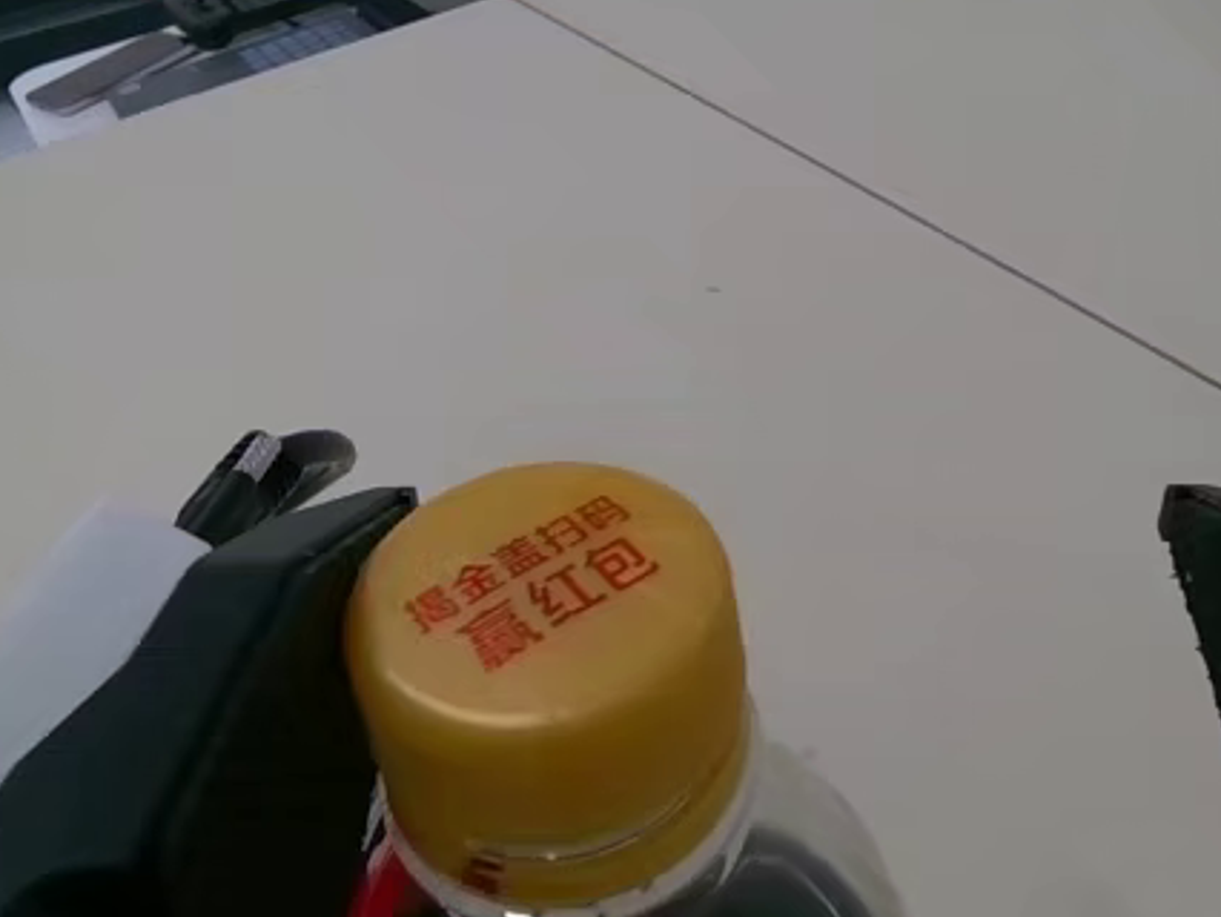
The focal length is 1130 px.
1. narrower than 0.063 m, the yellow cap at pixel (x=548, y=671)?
yes
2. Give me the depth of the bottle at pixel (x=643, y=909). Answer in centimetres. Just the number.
8.6
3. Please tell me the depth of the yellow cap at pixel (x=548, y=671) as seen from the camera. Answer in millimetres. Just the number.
74
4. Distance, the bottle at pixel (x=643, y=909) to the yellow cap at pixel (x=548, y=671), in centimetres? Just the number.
2.5
